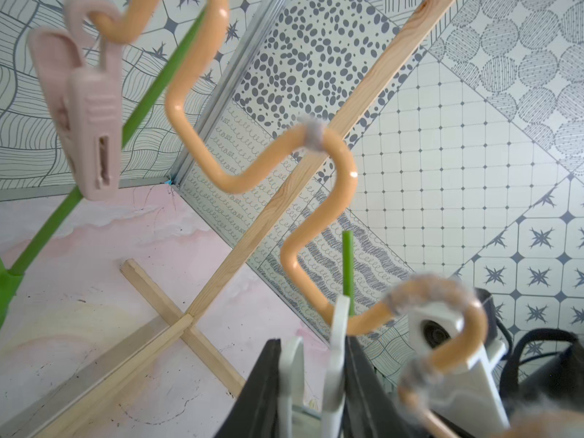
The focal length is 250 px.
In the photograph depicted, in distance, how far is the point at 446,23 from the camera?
0.449 meters

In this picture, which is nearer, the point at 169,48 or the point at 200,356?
the point at 200,356

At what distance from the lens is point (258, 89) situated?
24.29 inches

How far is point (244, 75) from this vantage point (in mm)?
620

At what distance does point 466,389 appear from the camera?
13.7cm

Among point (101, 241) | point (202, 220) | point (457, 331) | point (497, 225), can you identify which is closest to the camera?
point (457, 331)

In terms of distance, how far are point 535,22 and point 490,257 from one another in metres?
0.424

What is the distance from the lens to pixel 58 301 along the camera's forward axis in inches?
13.63

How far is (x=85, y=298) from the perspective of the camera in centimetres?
36.7

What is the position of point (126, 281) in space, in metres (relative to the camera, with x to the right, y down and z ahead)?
(-0.263, 0.094, 0.419)

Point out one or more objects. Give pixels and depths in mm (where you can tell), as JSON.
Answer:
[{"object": "white clothespin", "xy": [338, 325], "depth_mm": 86}, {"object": "pink clothespin", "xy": [86, 114]}]

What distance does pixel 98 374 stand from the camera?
0.319 meters

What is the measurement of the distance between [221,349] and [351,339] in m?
0.416

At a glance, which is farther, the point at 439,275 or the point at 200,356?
the point at 439,275

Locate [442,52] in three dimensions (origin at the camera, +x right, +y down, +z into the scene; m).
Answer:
(0.302, -0.311, 0.461)

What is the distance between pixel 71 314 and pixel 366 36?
0.675 m

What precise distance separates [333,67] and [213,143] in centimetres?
36.5

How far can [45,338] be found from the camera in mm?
314
